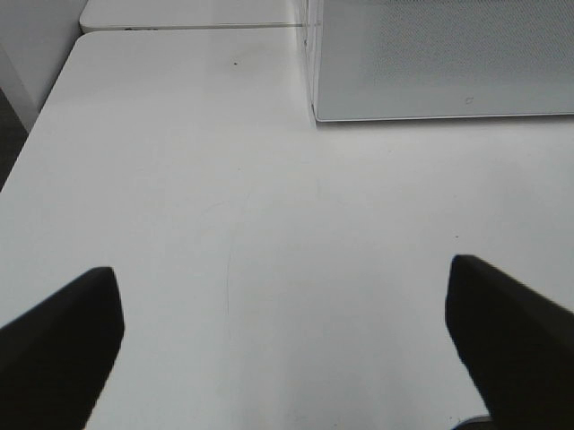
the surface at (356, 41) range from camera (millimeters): 447
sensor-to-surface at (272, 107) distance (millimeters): 579
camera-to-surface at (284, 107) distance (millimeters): 577
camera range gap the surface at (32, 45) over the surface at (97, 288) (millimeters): 478
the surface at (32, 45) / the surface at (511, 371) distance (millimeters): 662
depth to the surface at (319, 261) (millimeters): 422
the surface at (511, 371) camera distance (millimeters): 94
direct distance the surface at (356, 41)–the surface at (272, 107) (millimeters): 164
